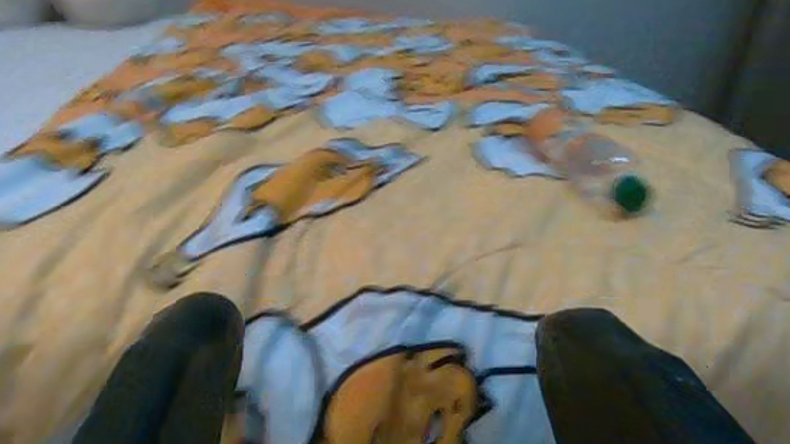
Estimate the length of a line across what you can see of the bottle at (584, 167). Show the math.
Actual size ≈ 5.5 cm
Edges: (573, 184), (605, 137)
Size in the image = √((605 - 573)² + (184 - 137)²) = 57 px
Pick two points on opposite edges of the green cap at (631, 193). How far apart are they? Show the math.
Actual size ≈ 3.1 cm
Edges: (617, 180), (644, 206)
Size in the image = √((644 - 617)² + (206 - 180)²) = 37 px
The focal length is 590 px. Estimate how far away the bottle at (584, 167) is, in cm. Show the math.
Distance = focal length · actual size / size in the image = 590 · 5.5 / 57 = 56.9 cm
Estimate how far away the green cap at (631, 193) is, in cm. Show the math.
Distance = focal length · actual size / size in the image = 590 · 3.1 / 37 = 49.4 cm
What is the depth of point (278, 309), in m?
0.420
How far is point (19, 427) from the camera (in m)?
0.395
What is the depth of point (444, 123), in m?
0.673
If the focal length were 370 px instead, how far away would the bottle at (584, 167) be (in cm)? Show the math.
Distance = focal length · actual size / size in the image = 370 · 5.5 / 57 = 35.7 cm
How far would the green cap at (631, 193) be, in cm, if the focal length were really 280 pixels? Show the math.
Distance = focal length · actual size / size in the image = 280 · 3.1 / 37 = 23.5 cm
